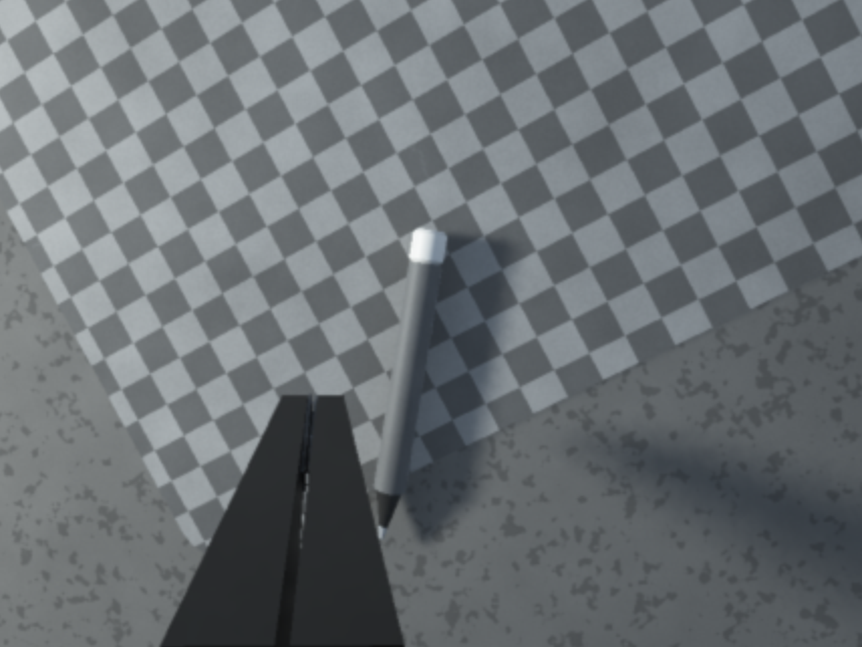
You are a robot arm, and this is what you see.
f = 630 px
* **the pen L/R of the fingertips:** right
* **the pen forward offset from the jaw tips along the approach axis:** 0.8 in
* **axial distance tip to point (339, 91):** 2.7 in
